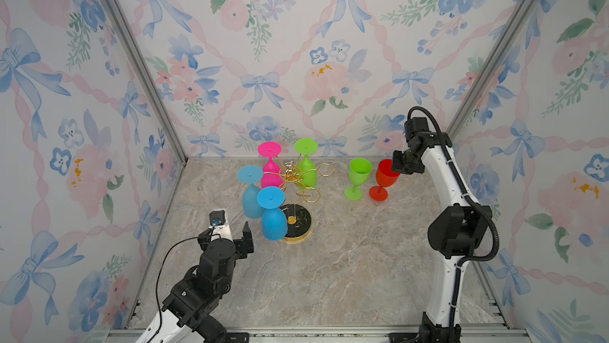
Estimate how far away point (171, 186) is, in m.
1.183
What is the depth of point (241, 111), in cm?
107.5
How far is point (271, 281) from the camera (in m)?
0.883
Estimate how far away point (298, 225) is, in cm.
99.5
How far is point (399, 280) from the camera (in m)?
0.886
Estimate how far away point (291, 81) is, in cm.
98.2
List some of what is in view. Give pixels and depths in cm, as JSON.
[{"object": "teal blue wine glass", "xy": [251, 175], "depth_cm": 77.3}, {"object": "pink wine glass", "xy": [272, 175], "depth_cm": 77.5}]
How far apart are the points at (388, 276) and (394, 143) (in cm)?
60.7
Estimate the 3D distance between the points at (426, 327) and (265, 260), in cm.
51.6
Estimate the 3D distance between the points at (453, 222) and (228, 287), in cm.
50.4
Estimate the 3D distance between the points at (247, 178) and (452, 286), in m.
0.591
